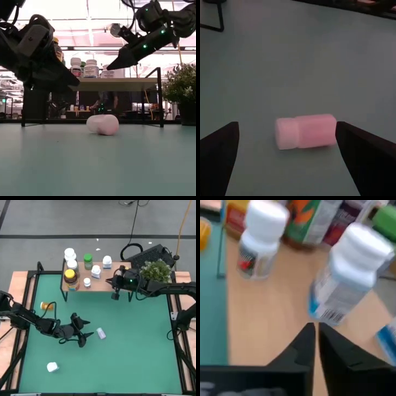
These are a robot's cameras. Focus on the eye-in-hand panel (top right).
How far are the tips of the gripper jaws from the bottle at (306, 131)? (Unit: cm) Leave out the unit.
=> 7.1
